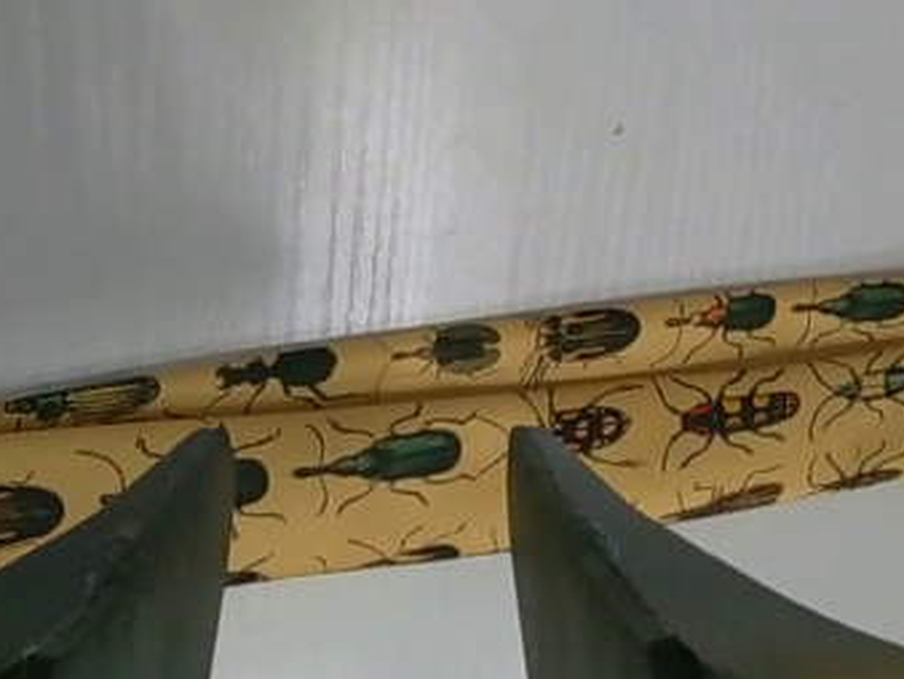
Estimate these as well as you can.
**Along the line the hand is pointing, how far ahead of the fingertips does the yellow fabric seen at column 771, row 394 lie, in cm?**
about 3.9 centimetres

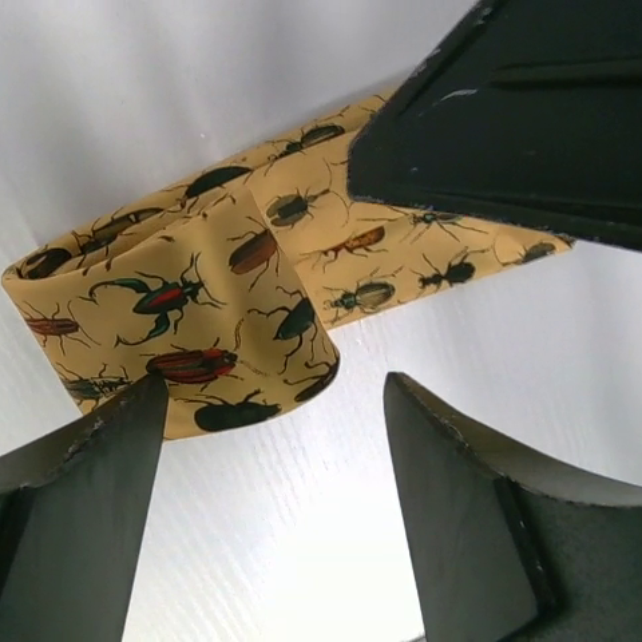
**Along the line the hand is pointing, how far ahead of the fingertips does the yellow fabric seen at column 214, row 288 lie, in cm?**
about 1.2 centimetres

